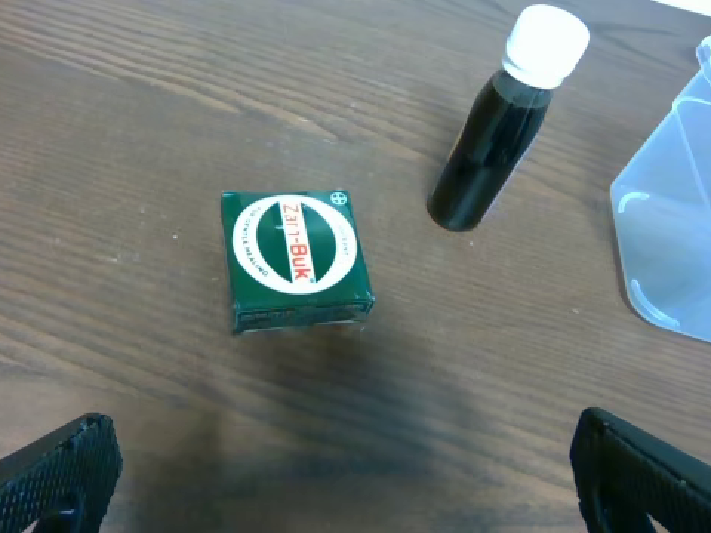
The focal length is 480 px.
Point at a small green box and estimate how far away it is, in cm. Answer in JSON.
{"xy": [298, 279], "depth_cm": 20.6}
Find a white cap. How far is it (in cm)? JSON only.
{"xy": [548, 37], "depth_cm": 19.3}
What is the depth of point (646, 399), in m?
0.232
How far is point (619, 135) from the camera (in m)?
0.355
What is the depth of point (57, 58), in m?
0.299
